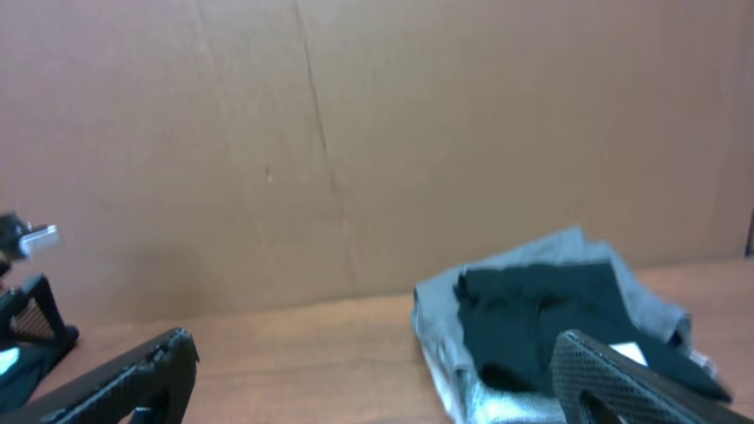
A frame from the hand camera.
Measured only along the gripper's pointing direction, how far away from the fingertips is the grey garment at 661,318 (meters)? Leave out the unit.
0.250
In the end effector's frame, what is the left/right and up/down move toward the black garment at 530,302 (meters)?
right: 0.179; down: 0.206
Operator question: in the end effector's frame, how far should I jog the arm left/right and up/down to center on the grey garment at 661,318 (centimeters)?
right: 30.6; down: 20.1
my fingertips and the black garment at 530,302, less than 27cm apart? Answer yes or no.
No
